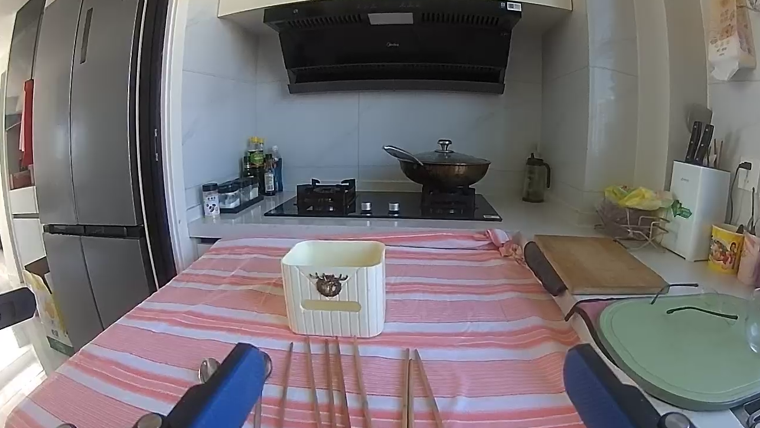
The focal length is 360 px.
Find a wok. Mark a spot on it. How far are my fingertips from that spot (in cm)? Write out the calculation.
Where the fingertips would meet: pixel (415, 337), depth ≈ 12.9 cm
Wok: pixel (443, 168), depth ≈ 112.9 cm
Ahead = object depth - fingertip depth = 112.9 - 12.9 = 100.0 cm
Right of the fingertips ≈ 9.6 cm
Down from the fingertips ≈ -25.3 cm
Distance = sqrt(ahead^2 + right^2 + down^2) = sqrt(100.0^2 + 9.6^2 + (-25.3)^2) = 103.6 cm
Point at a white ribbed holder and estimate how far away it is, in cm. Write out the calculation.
Location: (335, 283)
Opposite edges: (284, 289), (384, 289)
Span in pixels = 384 - 284 = 100 px
Real span ≈ 16.1 cm
Depth = focal length * real span / span in pixels = 360 * 16.1 / 100 = 58.0 cm
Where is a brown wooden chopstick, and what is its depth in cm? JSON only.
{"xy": [440, 424], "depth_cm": 38.8}
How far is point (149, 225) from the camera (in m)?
0.953
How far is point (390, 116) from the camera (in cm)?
147.9
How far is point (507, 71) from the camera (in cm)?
140.1
